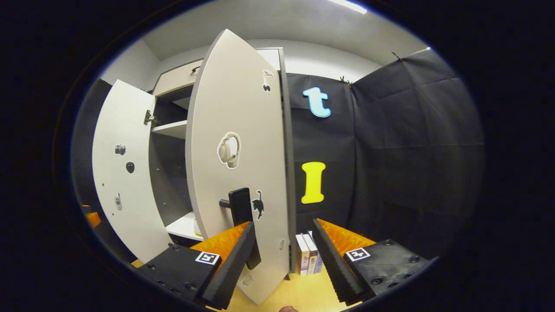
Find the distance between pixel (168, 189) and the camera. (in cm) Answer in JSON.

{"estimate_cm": 45.8}

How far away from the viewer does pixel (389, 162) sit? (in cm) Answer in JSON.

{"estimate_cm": 68.8}

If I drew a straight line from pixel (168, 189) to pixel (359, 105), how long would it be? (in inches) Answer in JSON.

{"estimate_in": 56.0}

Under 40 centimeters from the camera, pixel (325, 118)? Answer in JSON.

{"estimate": false}

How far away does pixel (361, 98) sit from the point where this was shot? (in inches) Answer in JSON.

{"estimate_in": 35.8}

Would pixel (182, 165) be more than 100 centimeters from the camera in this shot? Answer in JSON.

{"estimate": false}

